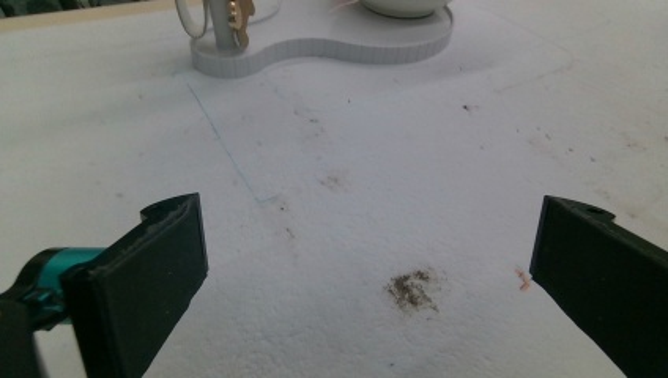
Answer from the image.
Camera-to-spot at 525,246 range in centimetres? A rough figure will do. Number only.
17
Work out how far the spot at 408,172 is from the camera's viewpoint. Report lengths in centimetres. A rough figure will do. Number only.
20
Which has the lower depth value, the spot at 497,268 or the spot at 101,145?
spot at 497,268
